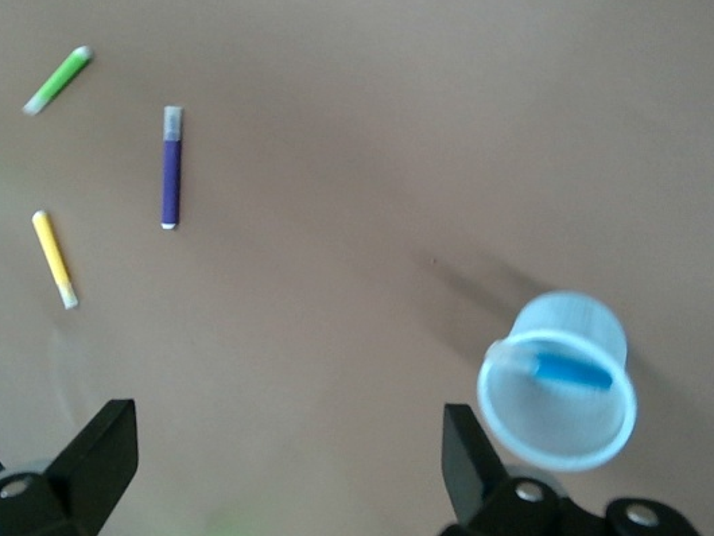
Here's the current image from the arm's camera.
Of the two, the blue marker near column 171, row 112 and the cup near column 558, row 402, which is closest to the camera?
The cup.
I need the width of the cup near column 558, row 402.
Around 8.5 cm.
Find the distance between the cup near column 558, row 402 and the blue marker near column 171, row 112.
Around 44.5 cm.
